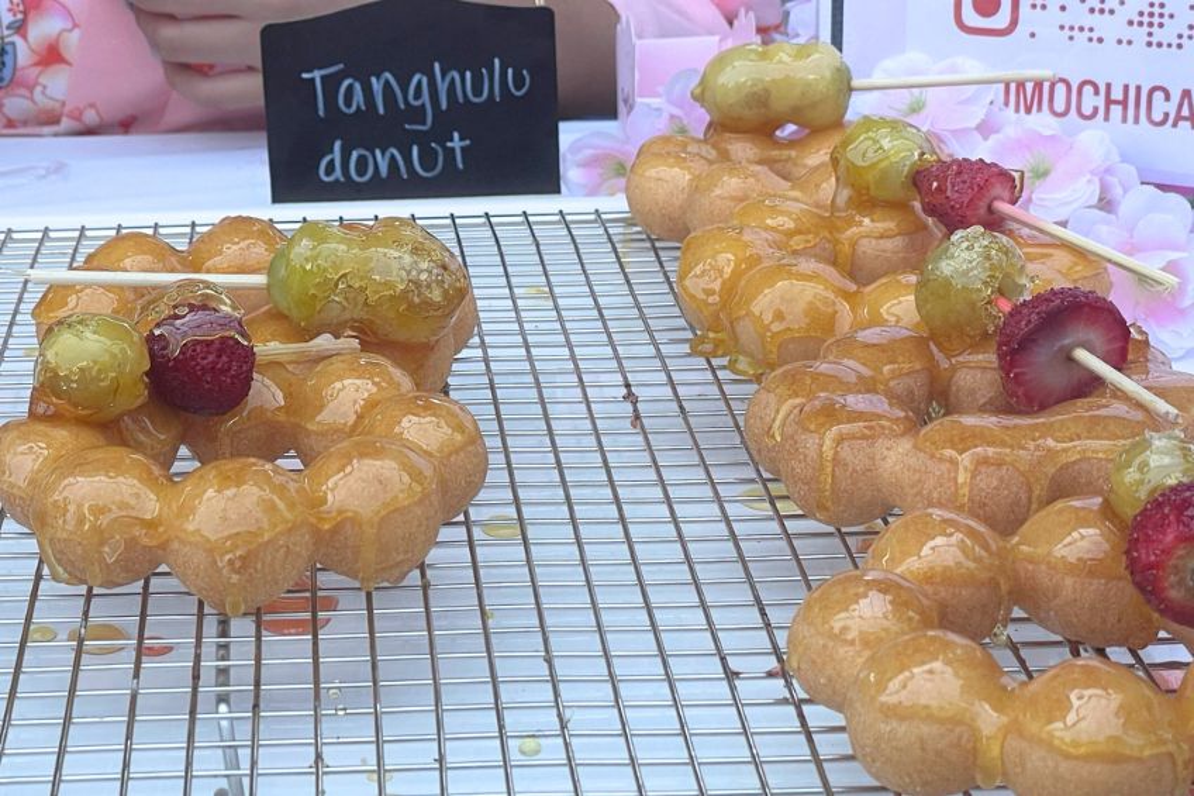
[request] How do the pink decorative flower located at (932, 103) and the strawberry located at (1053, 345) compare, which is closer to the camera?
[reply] The strawberry
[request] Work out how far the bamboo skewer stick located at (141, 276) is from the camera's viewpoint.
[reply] About 19.6 inches
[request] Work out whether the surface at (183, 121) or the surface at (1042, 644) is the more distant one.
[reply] The surface at (183, 121)
